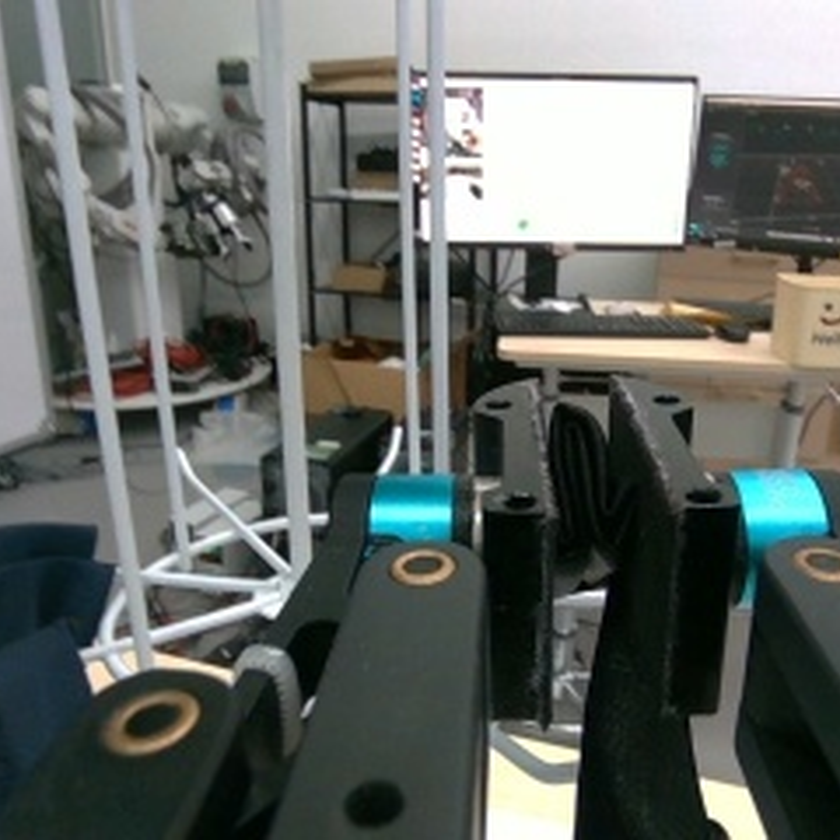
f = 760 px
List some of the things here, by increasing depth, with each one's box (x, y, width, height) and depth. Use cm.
black keyboard: [497, 308, 213, 32]; 154.1 cm
computer monitor: [413, 74, 283, 174]; 163.1 cm
brown cardboard box: [301, 336, 168, 84]; 268.3 cm
black metal shelf: [301, 80, 98, 263]; 304.5 cm
brown cardboard box: [332, 266, 56, 28]; 318.6 cm

